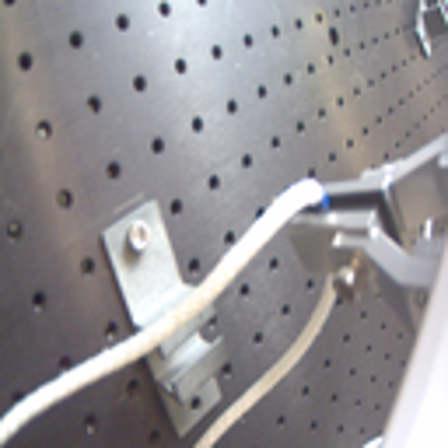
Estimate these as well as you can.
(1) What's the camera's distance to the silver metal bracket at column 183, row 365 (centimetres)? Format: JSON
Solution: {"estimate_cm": 16.5}
